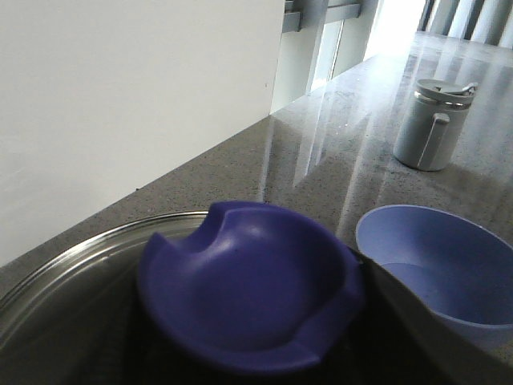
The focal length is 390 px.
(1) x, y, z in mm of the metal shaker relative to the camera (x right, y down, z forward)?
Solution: (264, -104, 571)
